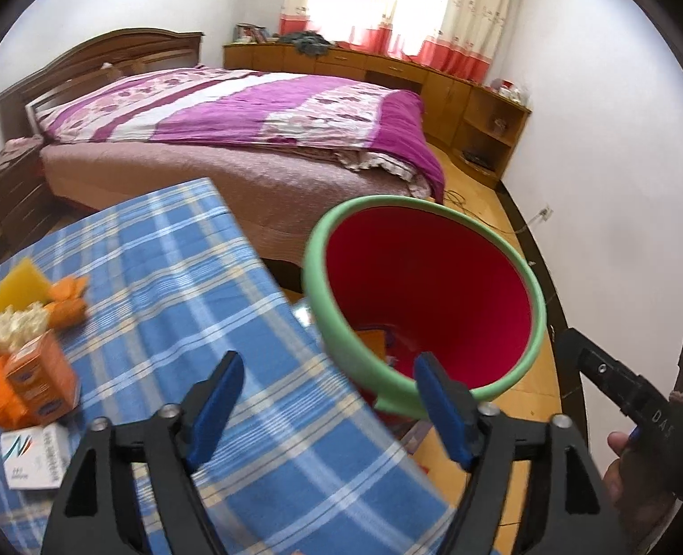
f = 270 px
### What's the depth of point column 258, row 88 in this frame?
1.138 m, roughly.

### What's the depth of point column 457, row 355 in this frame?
0.363 m, roughly.

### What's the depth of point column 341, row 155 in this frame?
0.615 m, roughly.

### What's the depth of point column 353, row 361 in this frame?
0.186 m, roughly.

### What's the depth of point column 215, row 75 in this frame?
1.544 m, roughly.

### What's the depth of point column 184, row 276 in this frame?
0.224 m, roughly.

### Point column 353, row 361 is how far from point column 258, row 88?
~1.485 m

